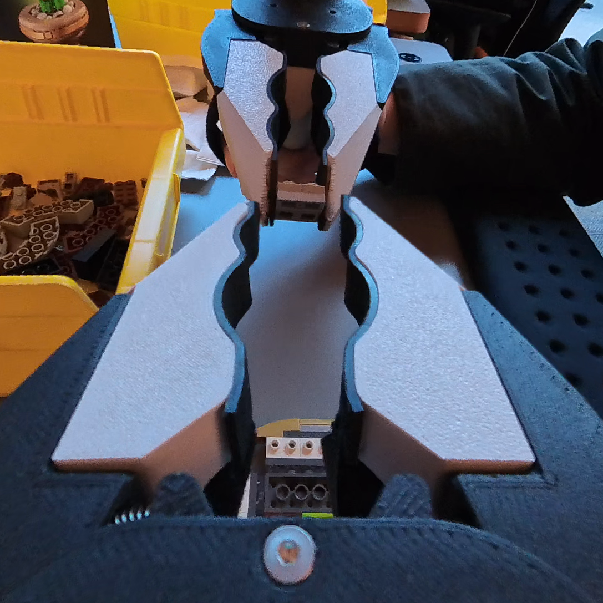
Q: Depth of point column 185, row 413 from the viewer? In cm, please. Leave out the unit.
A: 7.3
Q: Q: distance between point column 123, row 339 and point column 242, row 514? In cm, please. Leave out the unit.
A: 14.8
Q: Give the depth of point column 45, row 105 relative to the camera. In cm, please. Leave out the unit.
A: 30.2
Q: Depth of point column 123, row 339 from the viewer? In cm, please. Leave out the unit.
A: 8.5
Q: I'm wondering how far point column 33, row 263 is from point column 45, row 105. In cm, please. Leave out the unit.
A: 12.5
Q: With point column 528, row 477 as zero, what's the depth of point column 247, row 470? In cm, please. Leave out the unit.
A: 15.1
